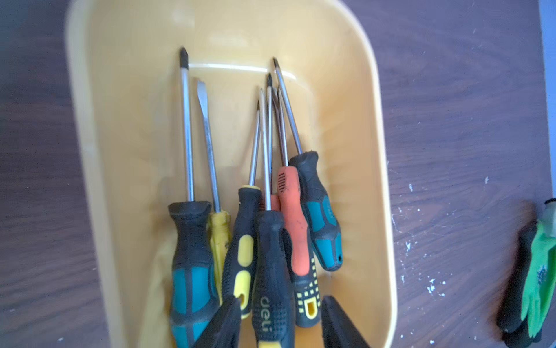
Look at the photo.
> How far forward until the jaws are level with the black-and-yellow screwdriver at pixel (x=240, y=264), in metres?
0.029 metres.
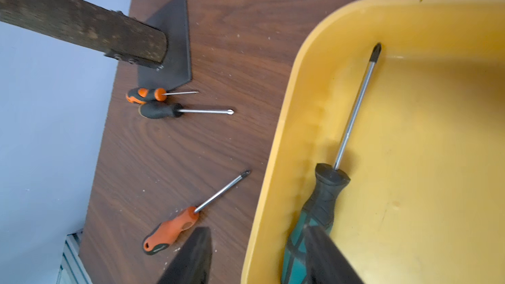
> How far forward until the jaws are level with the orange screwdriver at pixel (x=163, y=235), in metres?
0.135 metres.
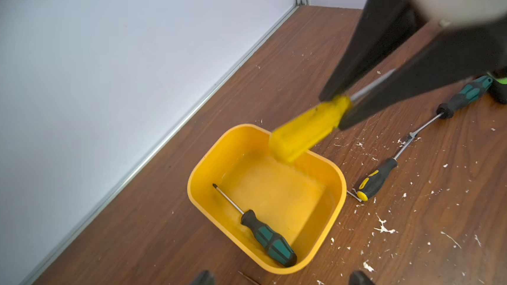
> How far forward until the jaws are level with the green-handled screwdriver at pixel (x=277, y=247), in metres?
0.137 metres.
